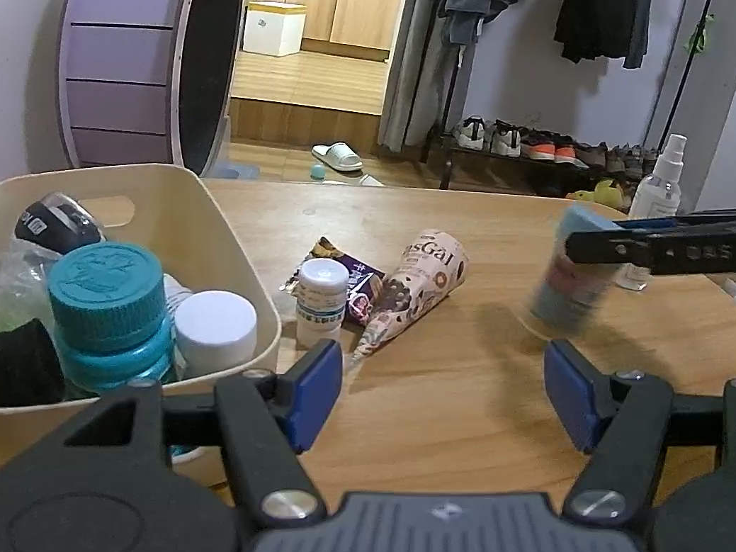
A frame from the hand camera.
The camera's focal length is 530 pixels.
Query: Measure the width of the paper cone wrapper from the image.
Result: 32 mm
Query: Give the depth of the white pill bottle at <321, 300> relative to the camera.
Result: 267 mm
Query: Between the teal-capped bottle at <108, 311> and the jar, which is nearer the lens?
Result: The teal-capped bottle
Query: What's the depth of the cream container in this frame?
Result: 268 mm
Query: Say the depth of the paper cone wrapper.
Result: 313 mm
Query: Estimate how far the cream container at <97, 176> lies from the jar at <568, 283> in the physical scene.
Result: 284 mm
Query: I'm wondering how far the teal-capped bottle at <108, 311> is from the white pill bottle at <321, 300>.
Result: 137 mm
